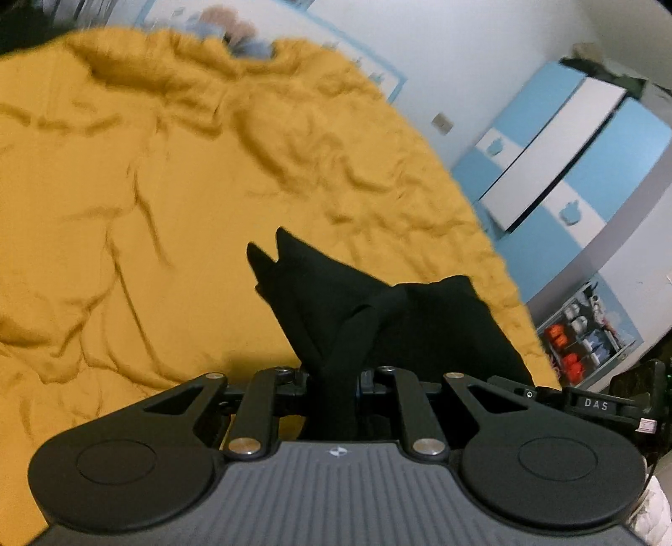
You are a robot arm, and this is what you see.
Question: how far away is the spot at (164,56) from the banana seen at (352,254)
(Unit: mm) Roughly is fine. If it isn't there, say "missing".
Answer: missing

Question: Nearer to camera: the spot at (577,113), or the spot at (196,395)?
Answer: The spot at (196,395) is nearer.

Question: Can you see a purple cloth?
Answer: No.

